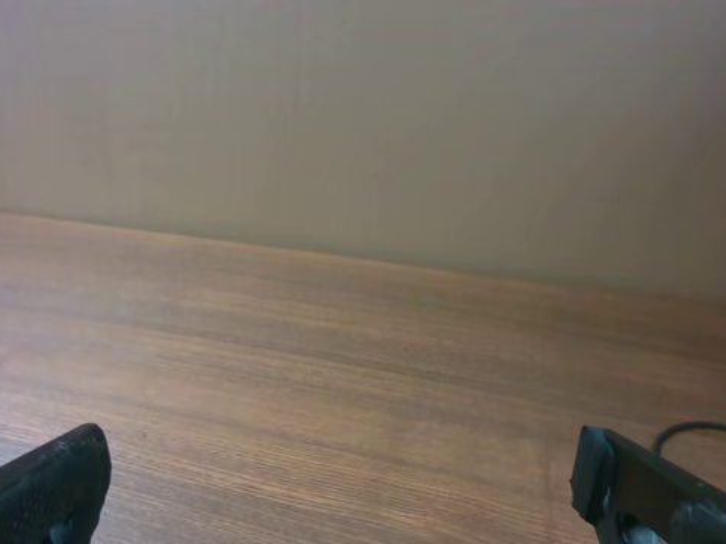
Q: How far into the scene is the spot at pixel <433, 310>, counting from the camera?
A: 536 millimetres
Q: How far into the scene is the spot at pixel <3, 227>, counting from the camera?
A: 670 millimetres
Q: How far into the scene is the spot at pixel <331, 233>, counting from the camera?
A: 657 millimetres
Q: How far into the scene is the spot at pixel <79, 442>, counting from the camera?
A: 83 millimetres
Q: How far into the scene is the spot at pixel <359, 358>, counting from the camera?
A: 444 millimetres
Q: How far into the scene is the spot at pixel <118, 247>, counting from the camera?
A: 636 millimetres
